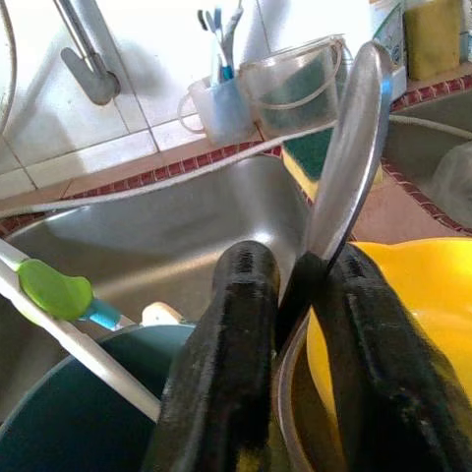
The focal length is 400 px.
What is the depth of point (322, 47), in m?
0.45
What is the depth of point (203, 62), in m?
0.52
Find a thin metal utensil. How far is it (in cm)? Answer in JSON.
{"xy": [358, 138], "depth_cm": 7.8}
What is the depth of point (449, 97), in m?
0.50
